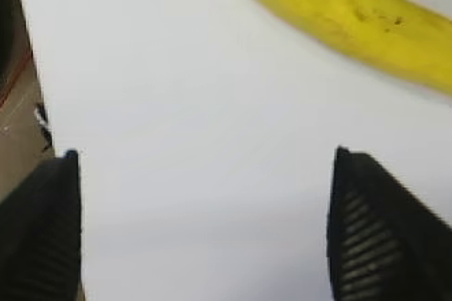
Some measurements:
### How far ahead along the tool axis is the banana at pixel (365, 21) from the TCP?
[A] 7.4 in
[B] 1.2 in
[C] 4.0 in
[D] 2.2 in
A

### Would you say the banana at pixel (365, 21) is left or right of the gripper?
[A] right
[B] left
A

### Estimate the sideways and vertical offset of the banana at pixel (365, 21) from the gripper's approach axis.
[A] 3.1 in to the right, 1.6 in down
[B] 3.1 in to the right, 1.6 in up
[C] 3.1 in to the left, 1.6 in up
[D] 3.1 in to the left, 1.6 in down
A

